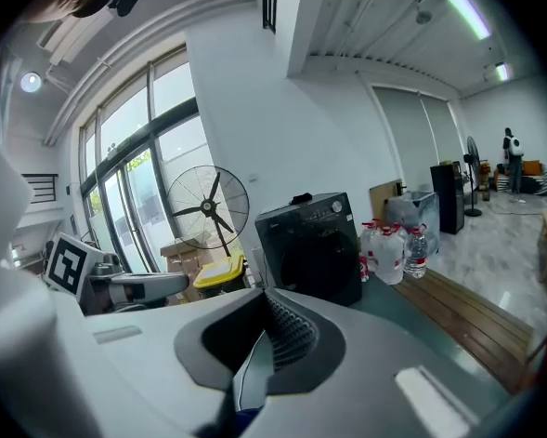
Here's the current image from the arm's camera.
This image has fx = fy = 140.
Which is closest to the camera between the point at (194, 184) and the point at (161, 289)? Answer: Of the point at (194, 184) and the point at (161, 289), nearest the camera position is the point at (161, 289).
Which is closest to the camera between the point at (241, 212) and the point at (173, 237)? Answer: Of the point at (241, 212) and the point at (173, 237), nearest the camera position is the point at (241, 212).
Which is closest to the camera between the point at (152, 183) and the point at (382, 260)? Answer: Of the point at (152, 183) and the point at (382, 260), nearest the camera position is the point at (382, 260).
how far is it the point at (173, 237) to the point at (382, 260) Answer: The segment joining the point at (173, 237) and the point at (382, 260) has a length of 2671 mm.
